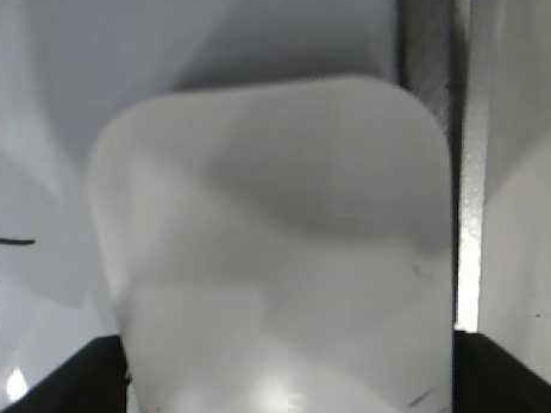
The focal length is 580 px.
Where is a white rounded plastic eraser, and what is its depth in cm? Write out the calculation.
Location: (282, 332)
Endpoints: (119, 321), (450, 316)
Size in pixels = sqrt((450 - 119)^2 + (321 - 316)^2) = 331 px
Real size: about 6.1 cm
Depth = focal length * real size / size in pixels = 580 * 6.1 / 331 = 10.7 cm
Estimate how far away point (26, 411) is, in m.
0.088
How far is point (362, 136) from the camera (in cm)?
9.8
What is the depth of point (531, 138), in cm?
13.0
